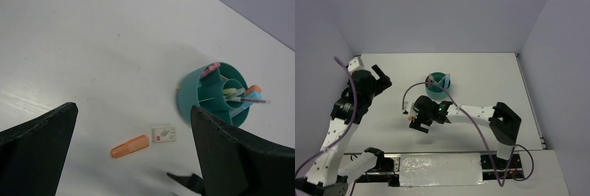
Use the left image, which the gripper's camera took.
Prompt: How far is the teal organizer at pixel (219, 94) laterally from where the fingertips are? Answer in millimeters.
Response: Right by 161 mm.

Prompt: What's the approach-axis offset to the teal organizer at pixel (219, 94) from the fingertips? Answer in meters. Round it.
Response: 0.17 m.

